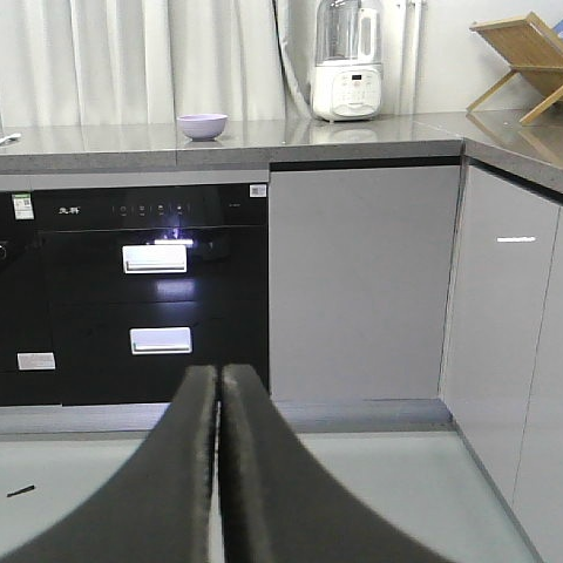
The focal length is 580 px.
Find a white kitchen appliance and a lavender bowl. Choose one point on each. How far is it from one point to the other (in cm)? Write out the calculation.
White kitchen appliance: at (347, 81), depth ≈ 174.8 cm
Lavender bowl: at (199, 126), depth ≈ 153.6 cm
Gap across the image ≈ 47.0 cm
Depth gap = 174.8 − 153.6 = 21.2 cm
Total distance = √(gap across the image² + depth gap²) = √(47.0² + 21.2²) = 51.6 cm
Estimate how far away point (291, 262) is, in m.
1.51
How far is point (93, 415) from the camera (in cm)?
168.5
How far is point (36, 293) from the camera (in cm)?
153.6
